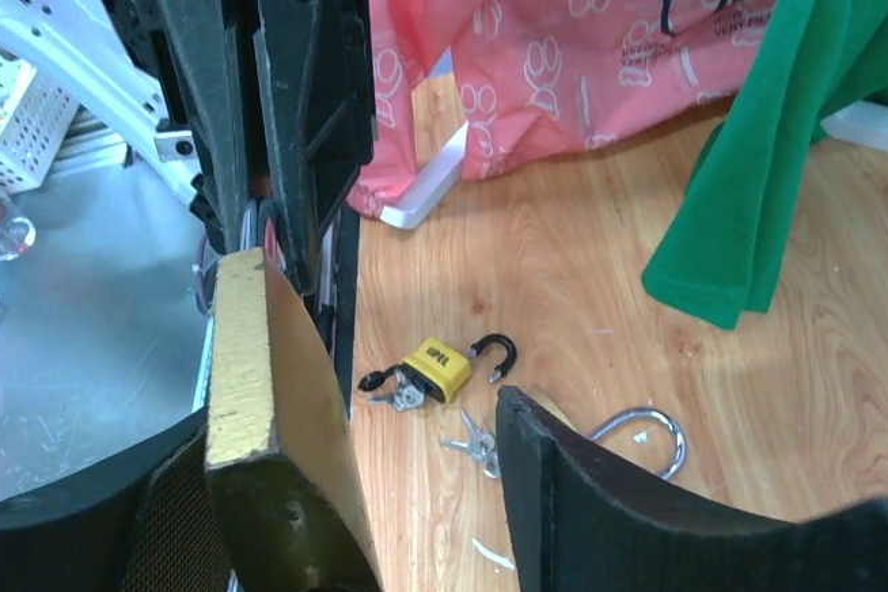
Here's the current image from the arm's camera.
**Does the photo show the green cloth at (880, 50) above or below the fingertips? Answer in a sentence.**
In the photo, the green cloth at (880, 50) is above the fingertips.

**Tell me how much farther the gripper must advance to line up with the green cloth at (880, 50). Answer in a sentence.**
The green cloth at (880, 50) is 296 millimeters ahead.

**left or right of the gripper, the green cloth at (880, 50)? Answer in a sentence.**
The answer is right.

